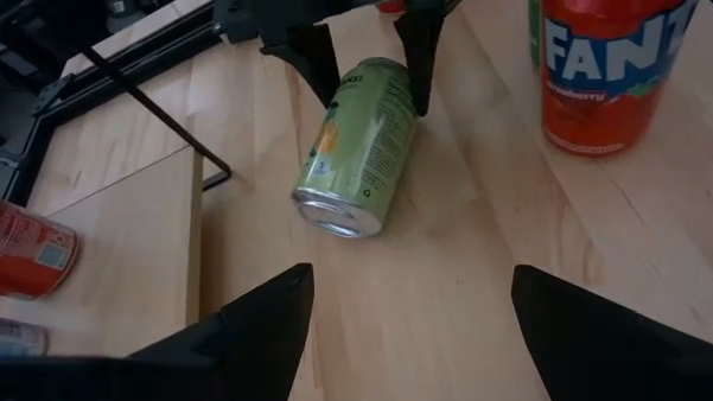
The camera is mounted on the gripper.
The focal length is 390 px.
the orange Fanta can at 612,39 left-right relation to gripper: Right.
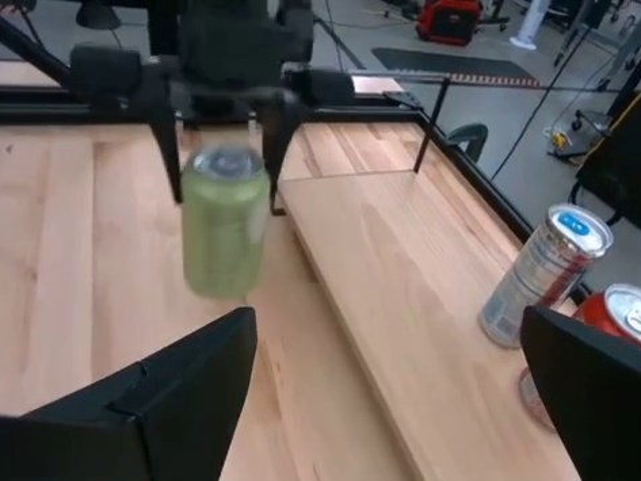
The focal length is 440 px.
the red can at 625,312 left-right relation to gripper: Right.
